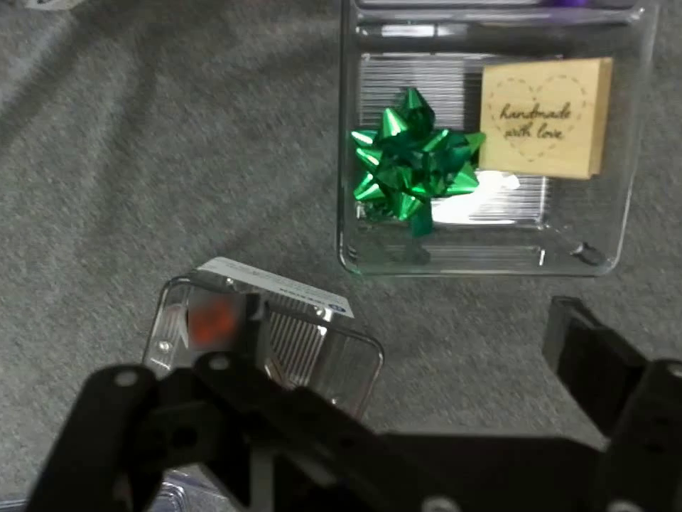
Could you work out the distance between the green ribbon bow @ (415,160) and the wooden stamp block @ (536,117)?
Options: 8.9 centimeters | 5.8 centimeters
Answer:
5.8 centimeters
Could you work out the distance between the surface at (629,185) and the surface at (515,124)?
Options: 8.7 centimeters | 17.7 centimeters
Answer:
8.7 centimeters
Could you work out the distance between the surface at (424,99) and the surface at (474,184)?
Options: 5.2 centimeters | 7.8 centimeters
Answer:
5.2 centimeters
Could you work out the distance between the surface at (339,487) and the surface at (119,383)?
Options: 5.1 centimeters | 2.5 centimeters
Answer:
5.1 centimeters
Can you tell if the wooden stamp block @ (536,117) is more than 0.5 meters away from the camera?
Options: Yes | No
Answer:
No
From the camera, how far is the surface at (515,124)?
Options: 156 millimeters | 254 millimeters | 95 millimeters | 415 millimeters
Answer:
254 millimeters
